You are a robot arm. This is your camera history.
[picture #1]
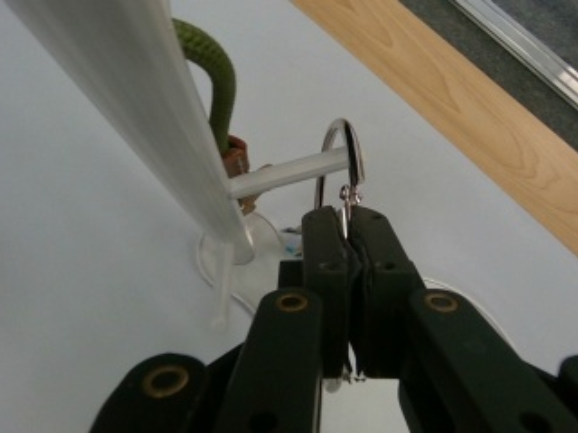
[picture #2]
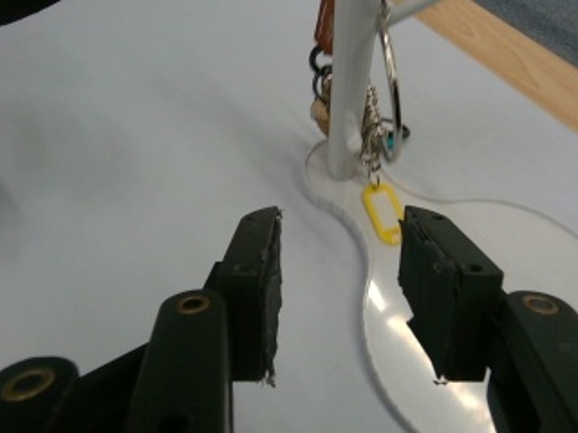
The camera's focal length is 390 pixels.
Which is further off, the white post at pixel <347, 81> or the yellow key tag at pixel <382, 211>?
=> the yellow key tag
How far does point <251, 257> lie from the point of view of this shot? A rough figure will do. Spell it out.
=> eight centimetres
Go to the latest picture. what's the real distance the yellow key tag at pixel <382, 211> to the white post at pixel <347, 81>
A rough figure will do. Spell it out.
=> ten centimetres
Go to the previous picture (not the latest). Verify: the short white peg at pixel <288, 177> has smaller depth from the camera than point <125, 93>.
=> no
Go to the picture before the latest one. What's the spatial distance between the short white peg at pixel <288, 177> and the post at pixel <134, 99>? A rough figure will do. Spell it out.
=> five centimetres
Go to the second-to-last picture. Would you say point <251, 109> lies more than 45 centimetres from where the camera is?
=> no
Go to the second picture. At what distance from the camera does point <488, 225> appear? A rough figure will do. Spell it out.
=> twenty-six centimetres
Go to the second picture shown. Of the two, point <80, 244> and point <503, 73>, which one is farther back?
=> point <503, 73>
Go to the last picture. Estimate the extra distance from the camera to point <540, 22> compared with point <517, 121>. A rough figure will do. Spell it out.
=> ninety centimetres
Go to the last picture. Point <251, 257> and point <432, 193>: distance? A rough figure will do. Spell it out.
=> twenty-four centimetres
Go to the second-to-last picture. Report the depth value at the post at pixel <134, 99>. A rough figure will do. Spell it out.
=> seven centimetres
